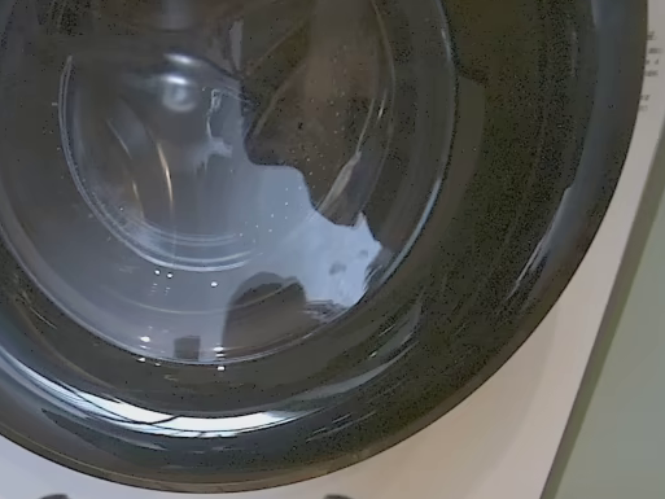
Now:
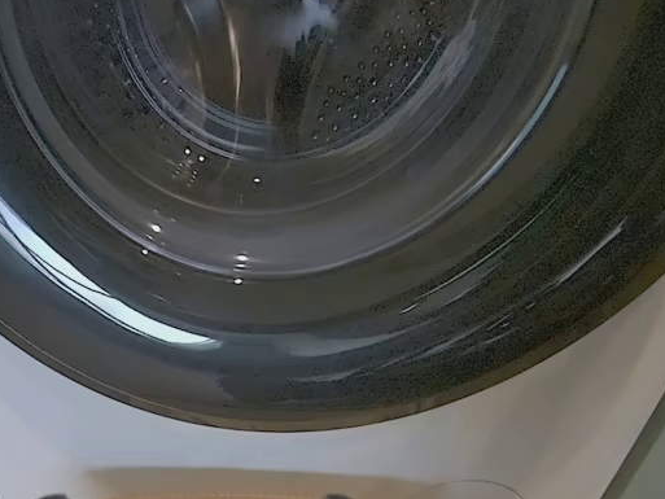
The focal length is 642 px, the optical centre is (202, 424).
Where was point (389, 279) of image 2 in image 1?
[331, 358]
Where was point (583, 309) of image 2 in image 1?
[488, 367]
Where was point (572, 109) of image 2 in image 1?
[455, 217]
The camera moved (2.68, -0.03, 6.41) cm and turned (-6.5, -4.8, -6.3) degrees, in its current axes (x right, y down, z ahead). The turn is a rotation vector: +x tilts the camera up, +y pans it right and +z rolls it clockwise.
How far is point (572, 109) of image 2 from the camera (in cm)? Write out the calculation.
Same point in image 1: (455, 217)
Lens distortion: too large to triangulate
Depth ~ 30.7 cm
